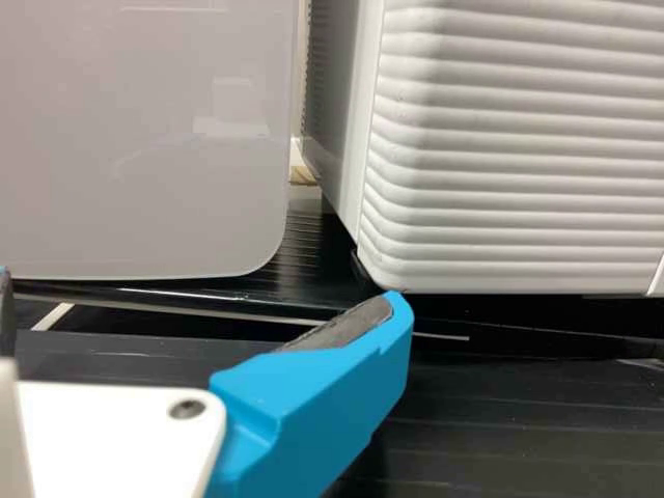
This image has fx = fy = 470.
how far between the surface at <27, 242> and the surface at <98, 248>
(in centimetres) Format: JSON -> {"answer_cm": 3.6}
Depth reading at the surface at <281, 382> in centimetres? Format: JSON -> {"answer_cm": 8.9}
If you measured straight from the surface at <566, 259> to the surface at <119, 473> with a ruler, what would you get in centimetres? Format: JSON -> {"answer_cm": 23.9}
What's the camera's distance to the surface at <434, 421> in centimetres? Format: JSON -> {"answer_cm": 22.5}
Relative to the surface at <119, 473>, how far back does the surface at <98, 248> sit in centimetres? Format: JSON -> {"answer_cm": 20.3}
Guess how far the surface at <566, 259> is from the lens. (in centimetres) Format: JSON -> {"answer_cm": 24.5}
